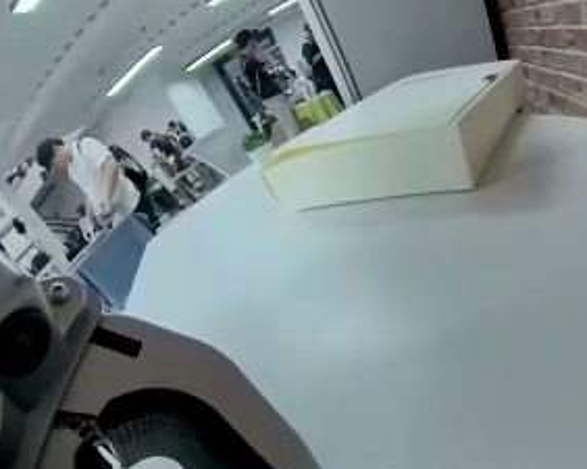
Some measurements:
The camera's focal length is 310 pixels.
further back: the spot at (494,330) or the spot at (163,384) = the spot at (494,330)
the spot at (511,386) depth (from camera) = 9.5 centimetres
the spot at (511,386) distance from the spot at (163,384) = 13.2 centimetres
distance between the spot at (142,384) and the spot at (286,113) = 439.2 centimetres
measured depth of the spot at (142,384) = 9.8 centimetres
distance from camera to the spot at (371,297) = 19.5 centimetres
